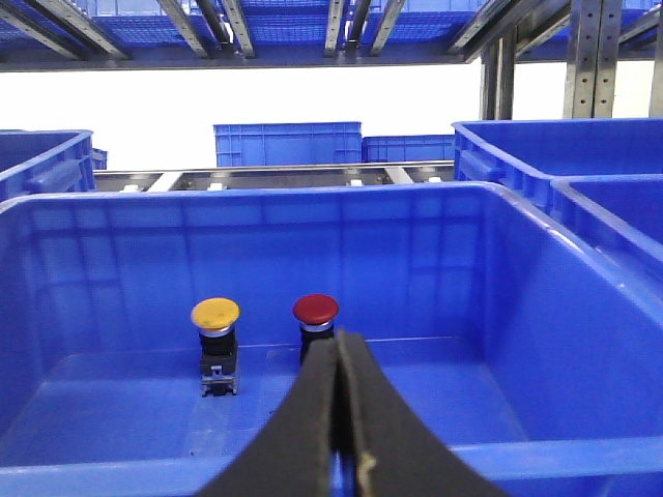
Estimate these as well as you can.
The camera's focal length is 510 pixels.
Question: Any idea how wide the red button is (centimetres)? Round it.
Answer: 4

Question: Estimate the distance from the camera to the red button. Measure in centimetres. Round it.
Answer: 42

